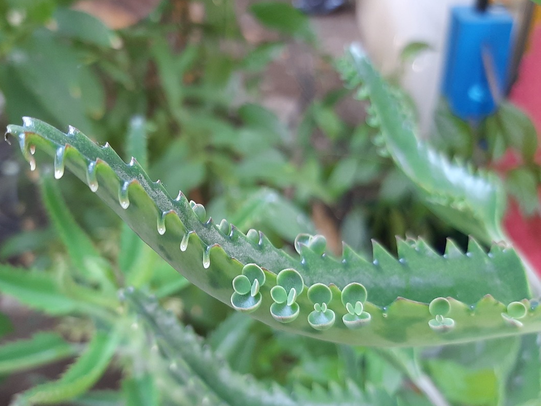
Judging from the image, the blue plastic object is about 0.120 m long.
For the blue plastic object, the width is 0.067 m.
